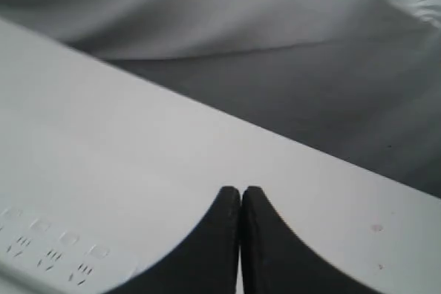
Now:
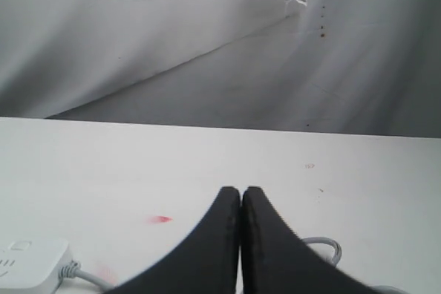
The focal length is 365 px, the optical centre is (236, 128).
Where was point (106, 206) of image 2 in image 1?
[176, 213]
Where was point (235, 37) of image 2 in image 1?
[346, 37]
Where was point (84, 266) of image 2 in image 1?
hidden
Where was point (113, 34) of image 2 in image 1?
[221, 0]
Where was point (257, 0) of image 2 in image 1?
[385, 5]
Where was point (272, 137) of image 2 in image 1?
[349, 173]
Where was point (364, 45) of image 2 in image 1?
out of view
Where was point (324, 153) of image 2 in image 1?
[398, 214]
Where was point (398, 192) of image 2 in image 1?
out of view
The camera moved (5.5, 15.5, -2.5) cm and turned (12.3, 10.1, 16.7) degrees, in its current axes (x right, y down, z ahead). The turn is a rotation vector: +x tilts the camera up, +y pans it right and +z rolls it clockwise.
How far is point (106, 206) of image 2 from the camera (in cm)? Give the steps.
Same point in image 1: (176, 213)
Lens distortion: small
With the camera's turn undone = (176, 213) rotated by (-12.3, -10.1, -16.7) degrees = (143, 332)
Parallax in y = 332 − 206 = 126 px
Pixels from centre = 332 − 128 = 204 px
Depth = (focal length × move down − pixels from centre × move ahead) / parallax = (365 × 15.5 − 204 × (-2.5)) / 126 = (5657.5 − (-510)) / 126 = 6167.5 / 126 = 48.9 cm
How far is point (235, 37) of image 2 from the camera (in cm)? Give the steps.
Same point in image 1: (346, 37)
Lens distortion: small
With the camera's turn undone = (346, 37) rotated by (-12.3, -10.1, -16.7) degrees = (259, 101)
Parallax in y = 101 − 37 = 64 px
Pixels from centre = 101 − 128 = -27 px
Depth = (focal length × move down − pixels from centre × move ahead) / parallax = (365 × 15.5 − (-27) × (-2.5)) / 64 = (5657.5 − 67.5) / 64 = 5590 / 64 = 87.3 cm
